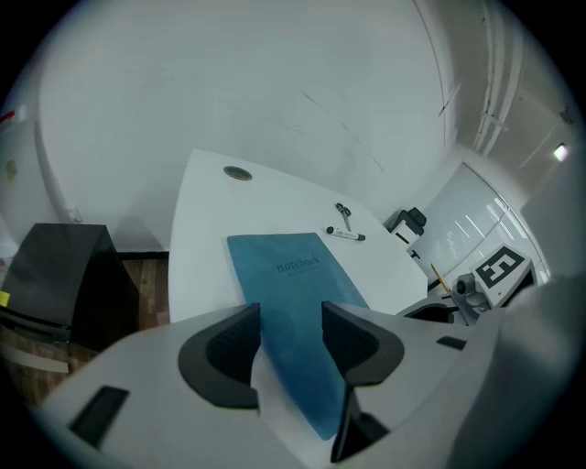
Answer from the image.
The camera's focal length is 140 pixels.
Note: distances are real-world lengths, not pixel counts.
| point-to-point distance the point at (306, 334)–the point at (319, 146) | 31 inches |
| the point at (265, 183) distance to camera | 12 inches |
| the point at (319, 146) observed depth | 25 inches |
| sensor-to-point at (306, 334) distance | 5 inches |
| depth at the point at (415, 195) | 72 inches |
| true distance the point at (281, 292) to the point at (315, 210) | 10 inches |
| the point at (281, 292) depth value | 5 inches |
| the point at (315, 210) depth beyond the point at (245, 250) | 8 inches |
